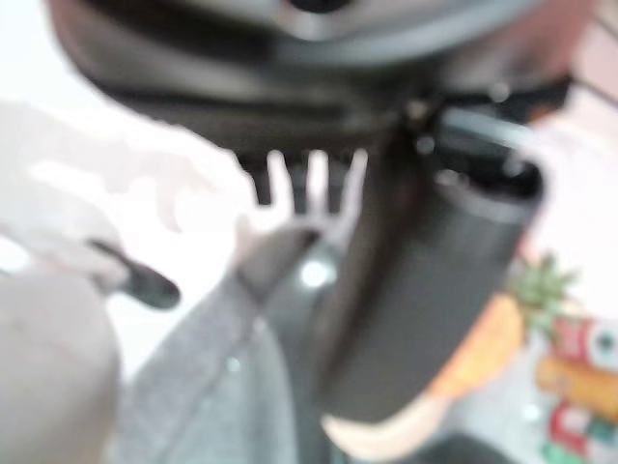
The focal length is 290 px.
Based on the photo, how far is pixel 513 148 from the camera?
48 mm

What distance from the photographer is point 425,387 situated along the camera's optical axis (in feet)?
0.250

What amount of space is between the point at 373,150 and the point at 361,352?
1.84 inches

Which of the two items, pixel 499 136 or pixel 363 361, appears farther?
pixel 363 361

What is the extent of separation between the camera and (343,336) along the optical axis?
0.234 feet

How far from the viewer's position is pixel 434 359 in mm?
67

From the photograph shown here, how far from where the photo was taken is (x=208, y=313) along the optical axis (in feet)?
1.024

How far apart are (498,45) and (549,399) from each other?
51.0 centimetres

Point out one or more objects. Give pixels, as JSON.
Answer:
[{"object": "pineapple", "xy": [489, 338]}]

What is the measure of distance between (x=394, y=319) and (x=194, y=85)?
0.054 m

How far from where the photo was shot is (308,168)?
16.3 cm

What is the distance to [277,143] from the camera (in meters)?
0.068

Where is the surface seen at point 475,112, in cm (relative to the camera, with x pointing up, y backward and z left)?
(2.1, -4.6, -2.4)

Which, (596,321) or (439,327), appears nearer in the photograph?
(439,327)

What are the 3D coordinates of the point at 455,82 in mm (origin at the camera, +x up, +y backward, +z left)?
(23, -42, -19)

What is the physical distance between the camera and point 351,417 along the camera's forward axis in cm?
8.8

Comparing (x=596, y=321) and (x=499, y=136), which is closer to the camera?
(x=499, y=136)

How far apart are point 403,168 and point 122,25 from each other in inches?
1.76
